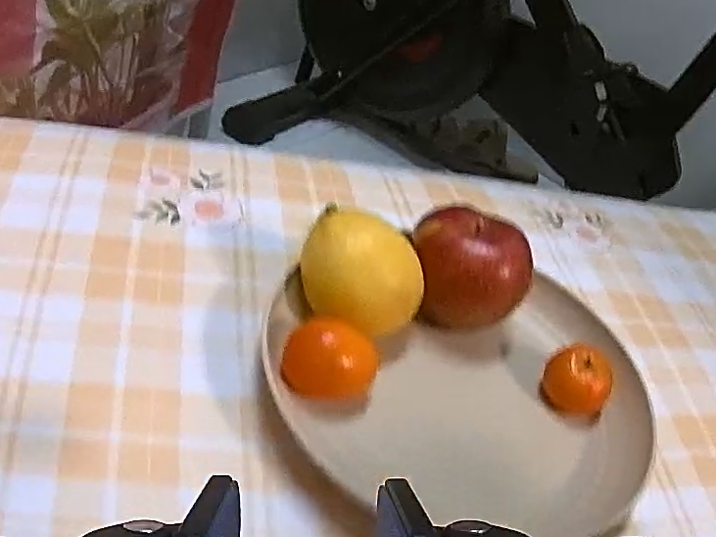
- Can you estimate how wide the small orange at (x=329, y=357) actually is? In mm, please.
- 42 mm
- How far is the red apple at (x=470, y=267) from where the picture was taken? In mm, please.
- 342 mm
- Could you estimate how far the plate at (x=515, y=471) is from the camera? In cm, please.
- 31.9 cm
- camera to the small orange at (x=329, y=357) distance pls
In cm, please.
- 30.8 cm
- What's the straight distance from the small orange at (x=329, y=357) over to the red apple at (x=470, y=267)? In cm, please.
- 8.7 cm
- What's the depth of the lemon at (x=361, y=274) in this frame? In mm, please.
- 326 mm
